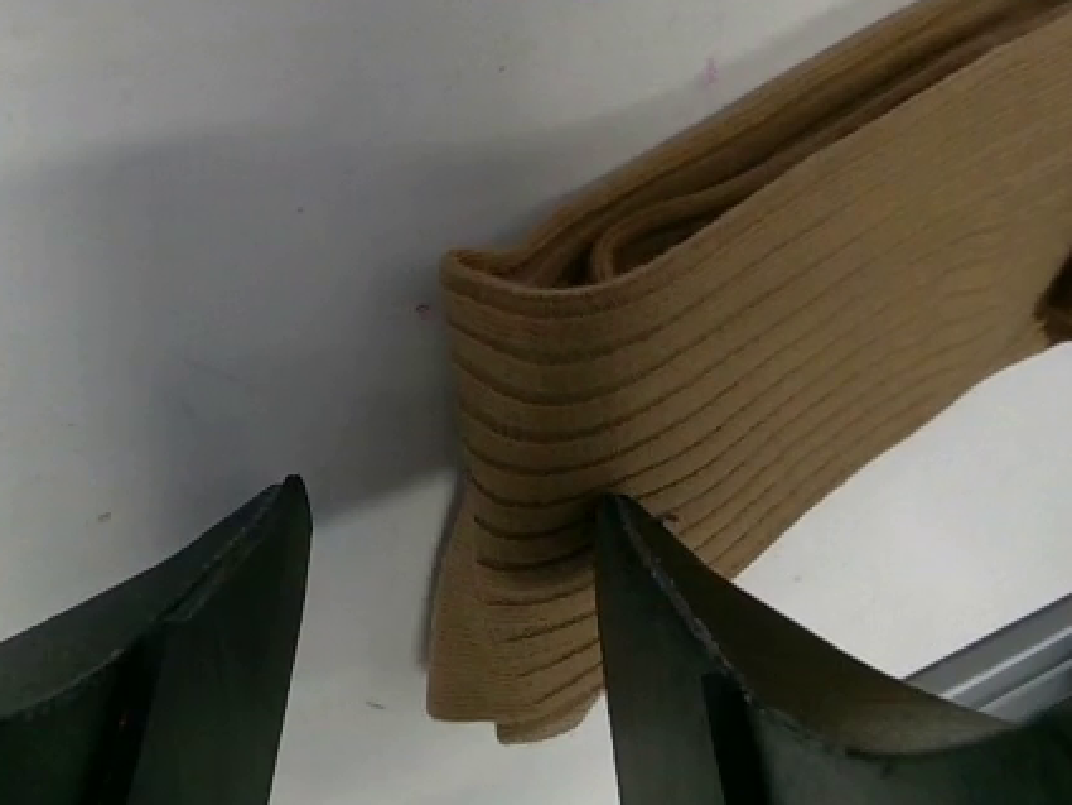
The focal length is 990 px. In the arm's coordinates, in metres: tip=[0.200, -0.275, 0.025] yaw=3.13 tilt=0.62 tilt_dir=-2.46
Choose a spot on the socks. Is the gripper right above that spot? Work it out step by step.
Socks: at (795, 387)
Going straight down, the gripper lands at: (403, 455)
Offset right in the image ≈ 0.062 m
Offset up in the image ≈ 0.010 m
Image right, in the arm's axes = (cos(yaw), sin(yaw)) = (cos(3.13), sin(3.13)) = (-1.000, 0.012)
Image up, in the arm's axes = (-sin(yaw), cos(yaw)) = (-0.012, -1.000)
Move = offset right × image right + offset up × image up = 0.062 × (-1.000, 0.012) + 0.010 × (-0.012, -1.000) = (-0.062, -0.009) m
Target = tip + move = (0.200, -0.275) + (-0.062, -0.009) = (0.138, -0.284) m
Distance to move = √((-0.062)² + (-0.009)²) = 0.063 m
Lined up (within 0.02 m)? 0.063 ≥ 0.02, so no
